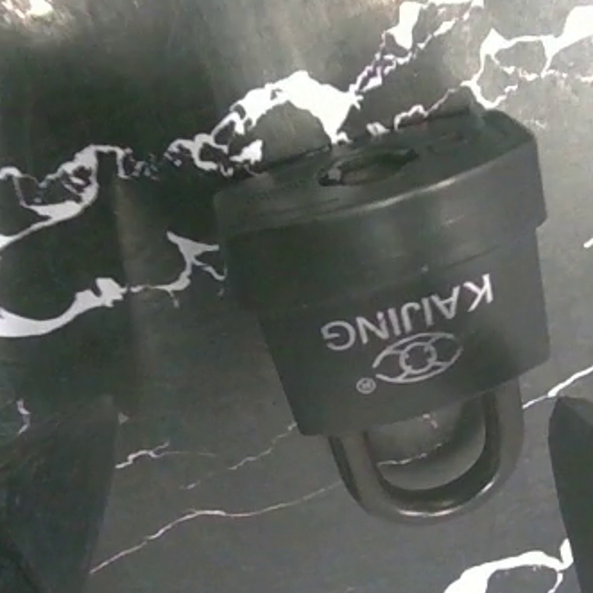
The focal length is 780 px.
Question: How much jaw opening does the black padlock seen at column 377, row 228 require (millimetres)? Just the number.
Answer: 50

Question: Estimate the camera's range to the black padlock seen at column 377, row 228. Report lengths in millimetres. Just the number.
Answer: 126

